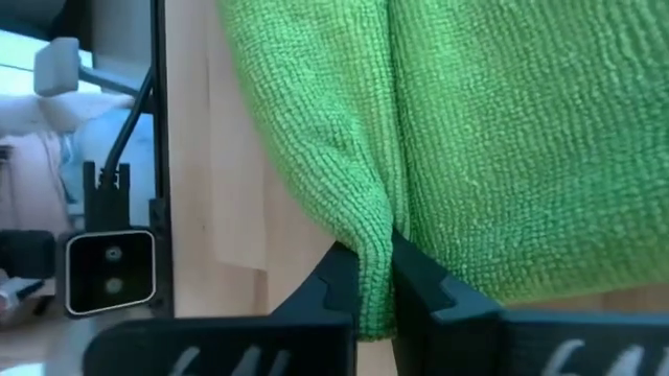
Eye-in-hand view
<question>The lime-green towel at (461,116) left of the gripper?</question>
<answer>no</answer>
